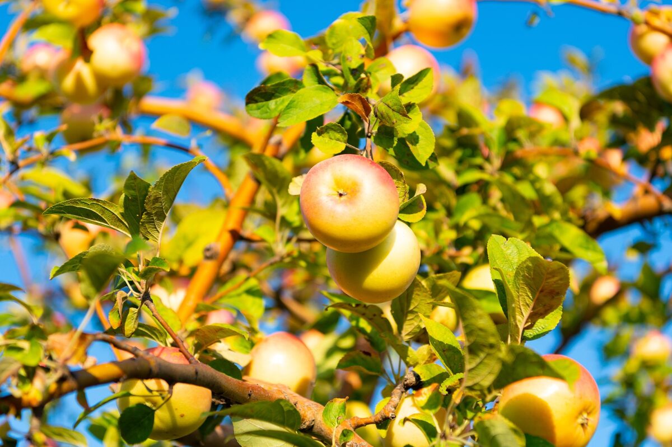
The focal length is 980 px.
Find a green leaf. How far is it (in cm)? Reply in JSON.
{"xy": [92, 212], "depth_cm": 65.4}
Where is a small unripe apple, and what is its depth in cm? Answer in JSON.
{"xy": [349, 203], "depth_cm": 63.2}
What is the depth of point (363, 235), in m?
0.630
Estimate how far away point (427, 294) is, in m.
0.722
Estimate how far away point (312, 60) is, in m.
0.788
